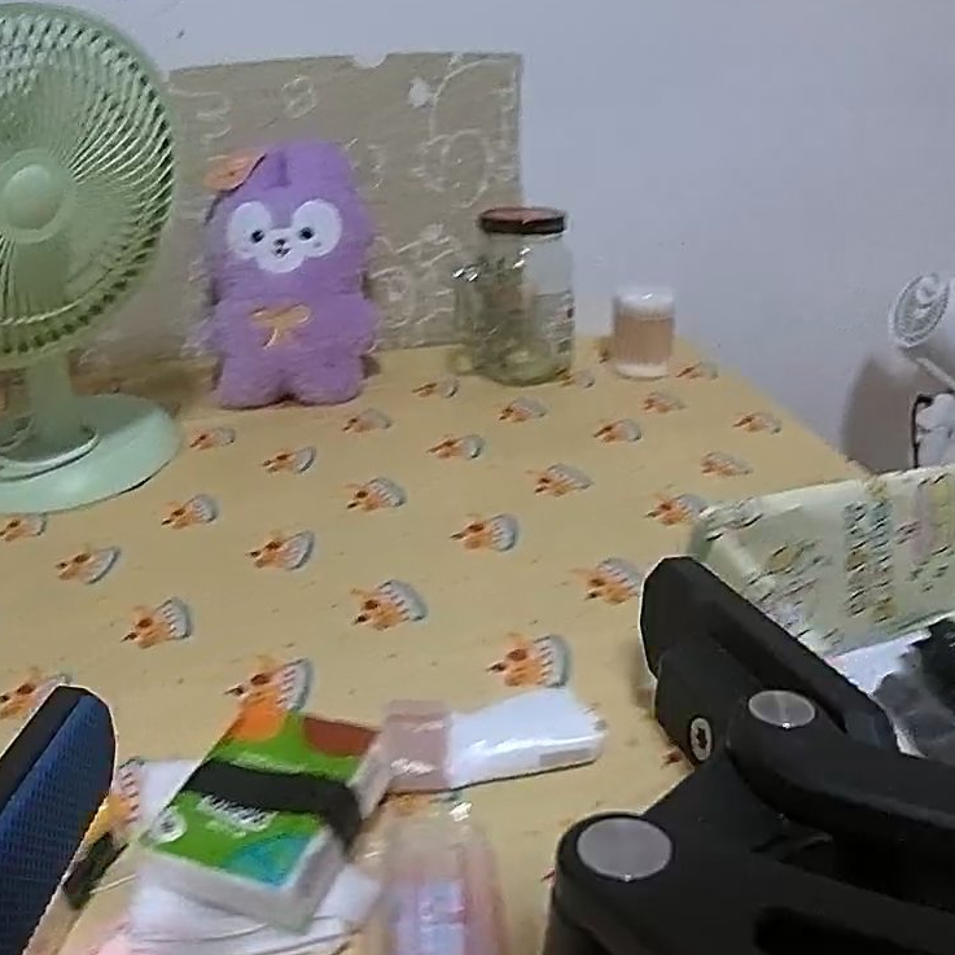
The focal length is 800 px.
- A rope from the camera is just long enough to reach the green desk fan. Would it reach the green tissue pack located at 268,813 too?
- Yes.
- If the green desk fan and the purple plush swapped places, on which side of the purple plush would the green desk fan then be in the image, right or left?
- Right.
- For someone facing the camera, would it be right to tell them the purple plush is on their left compared to the white pack located at 525,734?
- No.
- If the picture were mirrored top-to-bottom, would the purple plush then sit nearer the bottom edge than the green tissue pack located at 268,813?
- Yes.
- Reading the image from its top edge downward, does the green desk fan come before the green tissue pack located at 268,813?
- Yes.
- If a sonar at the camera pinged, whose echo would come back first, the green tissue pack located at 268,813 or the green desk fan?
- The green tissue pack.
